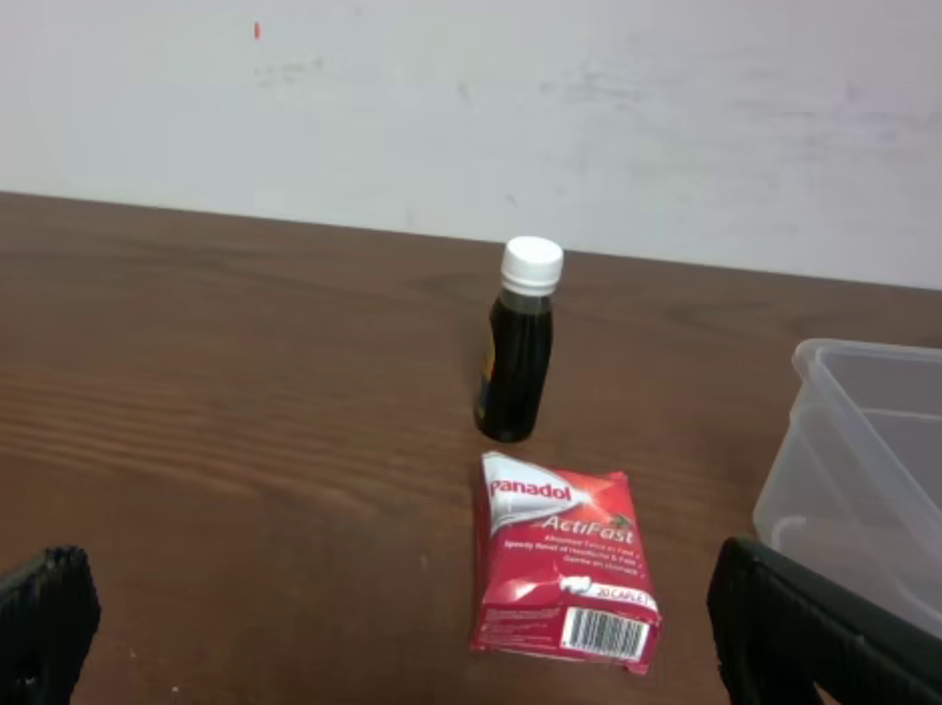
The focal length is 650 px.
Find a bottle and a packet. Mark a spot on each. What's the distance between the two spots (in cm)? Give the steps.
Bottle: at (518, 351), depth ≈ 33.9 cm
Packet: at (568, 607), depth ≈ 24.9 cm
Difference in the image plane ≈ 9.8 cm
Depth difference = 33.9 − 24.9 = 9.0 cm
Total distance = √(difference in the image plane² + depth difference²) = √(9.8² + 9.0²) = 13.3 cm
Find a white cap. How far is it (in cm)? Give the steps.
Location: (532, 255)
Opposite edges: (502, 266), (562, 266)
Apparent span = 562 − 502 = 60 px
Real span ≈ 2.9 cm
Depth = focal length × real span / apparent span = 650 × 2.9 / 60 = 31.4 cm
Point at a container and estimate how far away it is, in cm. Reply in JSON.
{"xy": [892, 495], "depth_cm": 22.3}
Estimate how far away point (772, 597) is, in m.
0.073
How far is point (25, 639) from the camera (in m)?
0.078
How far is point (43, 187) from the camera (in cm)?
64.5
